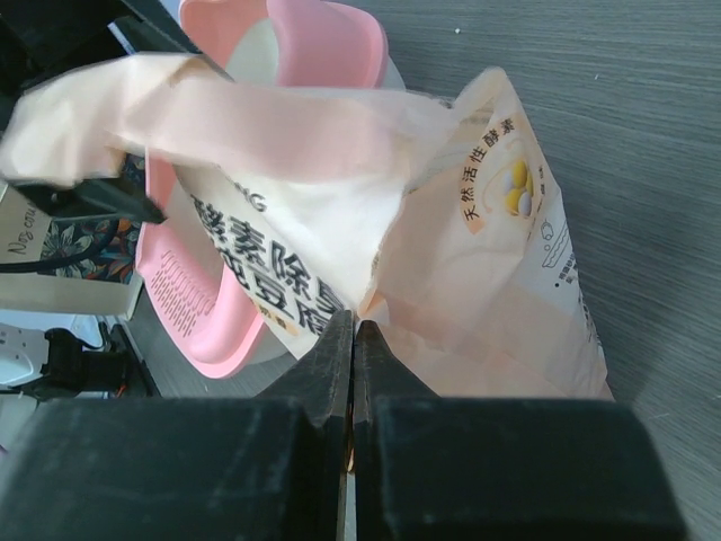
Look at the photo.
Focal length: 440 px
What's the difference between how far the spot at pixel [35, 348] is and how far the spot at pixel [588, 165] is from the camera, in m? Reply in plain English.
It's 0.273 meters farther away.

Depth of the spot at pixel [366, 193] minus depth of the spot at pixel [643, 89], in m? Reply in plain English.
Roughly -0.161 meters.

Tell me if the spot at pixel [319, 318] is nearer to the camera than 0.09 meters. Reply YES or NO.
NO.

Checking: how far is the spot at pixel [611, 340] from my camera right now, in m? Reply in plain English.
Close to 0.270 meters.

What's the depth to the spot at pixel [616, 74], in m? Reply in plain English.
0.300 meters.

